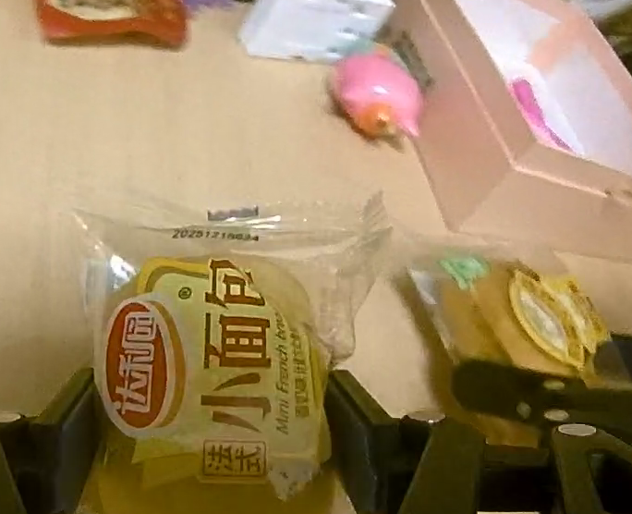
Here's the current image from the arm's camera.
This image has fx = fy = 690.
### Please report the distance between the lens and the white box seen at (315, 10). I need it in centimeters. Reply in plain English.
From the lens, the white box seen at (315, 10) is about 34.3 cm away.

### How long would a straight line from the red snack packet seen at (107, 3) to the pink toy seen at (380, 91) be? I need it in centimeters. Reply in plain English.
The distance separating the red snack packet seen at (107, 3) and the pink toy seen at (380, 91) is roughly 13.8 cm.

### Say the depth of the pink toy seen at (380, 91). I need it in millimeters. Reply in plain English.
From the lens, the pink toy seen at (380, 91) is about 338 mm away.

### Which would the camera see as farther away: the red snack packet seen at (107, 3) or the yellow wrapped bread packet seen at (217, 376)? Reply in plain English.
Given the red snack packet seen at (107, 3) and the yellow wrapped bread packet seen at (217, 376), the farther one from the lens is the red snack packet.

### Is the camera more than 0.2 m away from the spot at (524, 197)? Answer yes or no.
Yes.

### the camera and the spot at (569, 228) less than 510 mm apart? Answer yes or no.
Yes.

